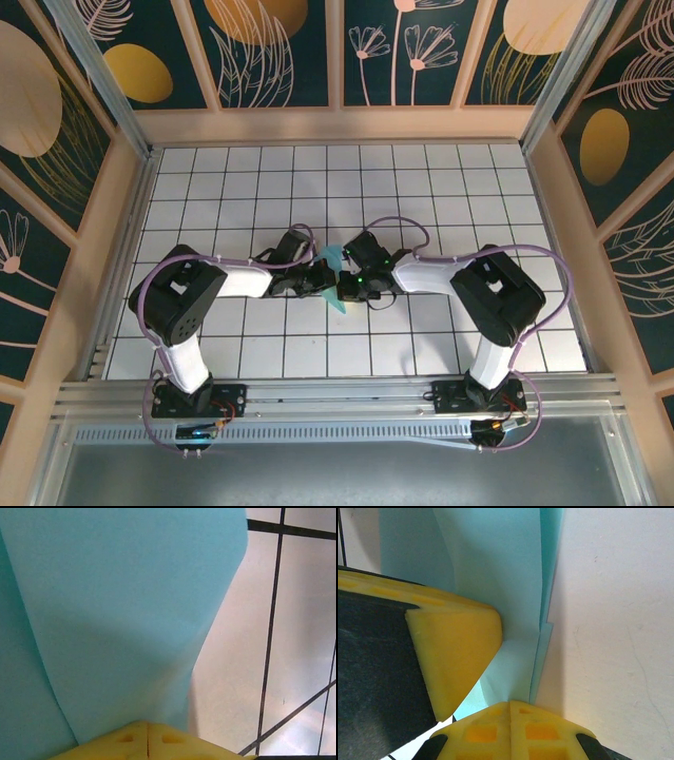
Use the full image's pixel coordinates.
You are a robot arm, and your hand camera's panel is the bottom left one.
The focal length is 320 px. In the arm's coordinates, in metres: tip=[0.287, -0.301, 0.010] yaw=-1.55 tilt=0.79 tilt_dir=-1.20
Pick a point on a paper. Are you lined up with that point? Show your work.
Paper: at (125, 575)
Spot straight below the gripper: (140, 736)
Offset right in the image ≈ -0.007 m
Offset up in the image ≈ 0.048 m
Image right, in the arm's axes = (cos(yaw), sin(yaw)) = (cos(-1.55), sin(-1.55)) = (0.021, -1.000)
Image up, in the arm's axes = (-sin(yaw), cos(yaw)) = (1.000, 0.021)
Move = offset right · image right + offset up · image up = -0.007 · (0.021, -1.000) + 0.048 · (1.000, 0.021) = (0.048, 0.008) m
Target = tip + move = (0.287, -0.301) + (0.048, 0.008) = (0.335, -0.293) m
Distance to move = √(0.048² + 0.008²) = 0.049 m
Lined up (within 0.02 m)? 0.049 ≥ 0.02, so no
